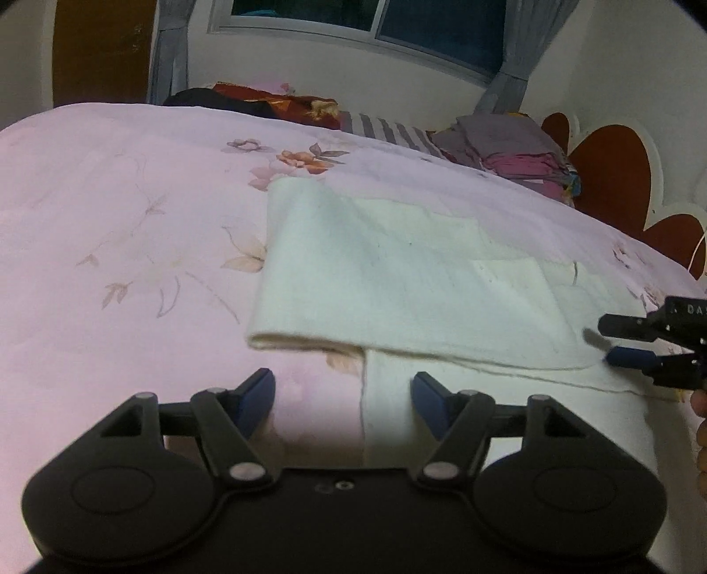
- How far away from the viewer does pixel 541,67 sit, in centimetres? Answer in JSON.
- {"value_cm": 137.5}
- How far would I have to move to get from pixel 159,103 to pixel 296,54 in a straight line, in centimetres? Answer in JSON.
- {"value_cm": 80.8}
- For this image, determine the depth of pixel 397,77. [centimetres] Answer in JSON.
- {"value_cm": 155.0}
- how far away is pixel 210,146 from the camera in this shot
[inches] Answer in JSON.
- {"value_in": 11.9}
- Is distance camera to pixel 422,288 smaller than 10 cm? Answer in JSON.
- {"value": false}
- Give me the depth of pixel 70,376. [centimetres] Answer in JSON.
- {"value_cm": 11.9}
